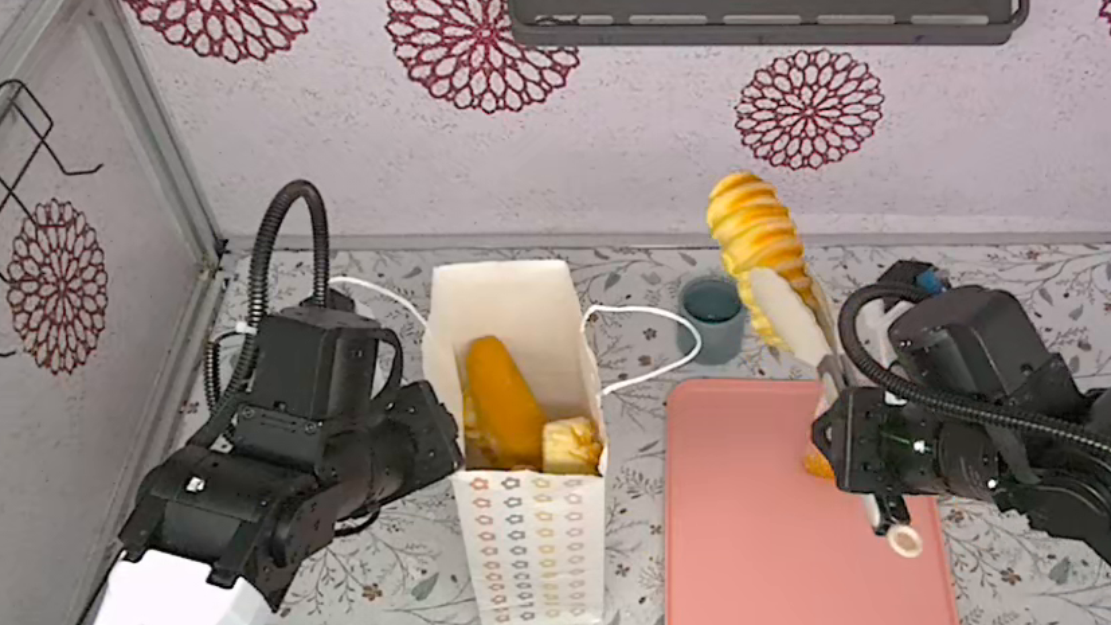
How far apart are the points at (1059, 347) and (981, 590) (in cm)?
33.9
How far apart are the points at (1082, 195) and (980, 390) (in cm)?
85.0
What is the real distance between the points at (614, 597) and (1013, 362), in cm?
54.3
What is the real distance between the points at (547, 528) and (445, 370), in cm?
17.3
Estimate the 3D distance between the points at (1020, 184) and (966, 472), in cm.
79.6
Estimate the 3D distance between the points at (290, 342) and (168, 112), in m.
0.728
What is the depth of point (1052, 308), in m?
1.181
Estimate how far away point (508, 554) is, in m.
0.797
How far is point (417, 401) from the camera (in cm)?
65.4
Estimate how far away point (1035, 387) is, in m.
0.506
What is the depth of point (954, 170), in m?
1.224
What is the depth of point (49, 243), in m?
0.961
